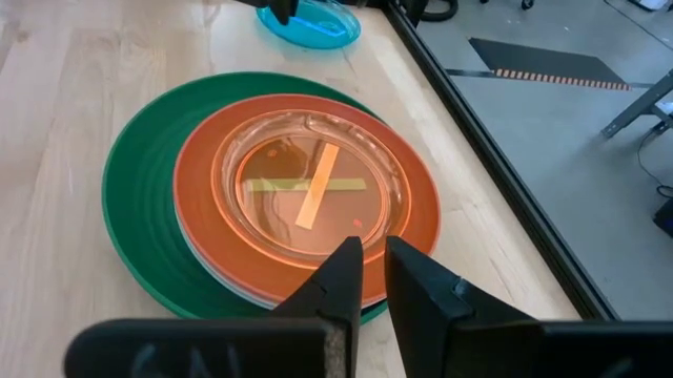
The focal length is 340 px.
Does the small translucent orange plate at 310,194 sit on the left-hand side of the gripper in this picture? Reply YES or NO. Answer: YES
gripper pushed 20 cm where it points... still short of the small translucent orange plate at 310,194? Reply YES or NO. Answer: NO
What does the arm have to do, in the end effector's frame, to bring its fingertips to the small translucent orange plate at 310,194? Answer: left by 3.3 cm, down by 4.6 cm and forward by 16.5 cm
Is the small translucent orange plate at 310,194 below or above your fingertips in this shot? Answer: above
